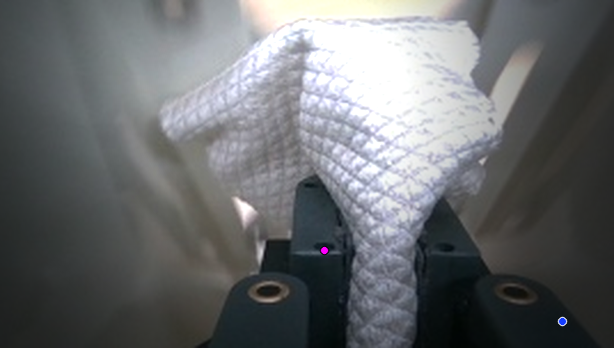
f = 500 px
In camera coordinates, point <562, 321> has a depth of 0.07 metres.
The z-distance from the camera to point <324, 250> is 0.08 metres.
